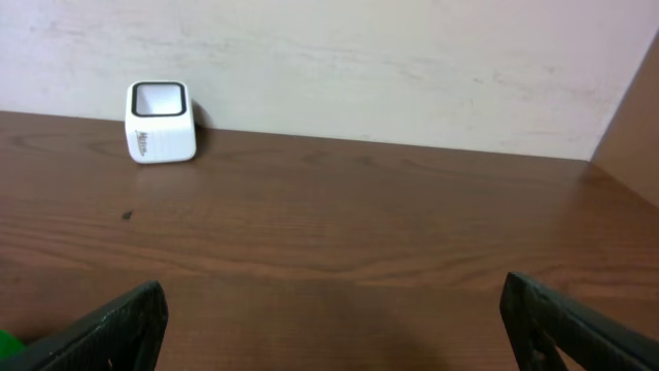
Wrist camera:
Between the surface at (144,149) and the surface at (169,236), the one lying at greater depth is the surface at (144,149).
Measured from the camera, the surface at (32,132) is 20.4 in away.
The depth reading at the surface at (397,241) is 14.7 in.
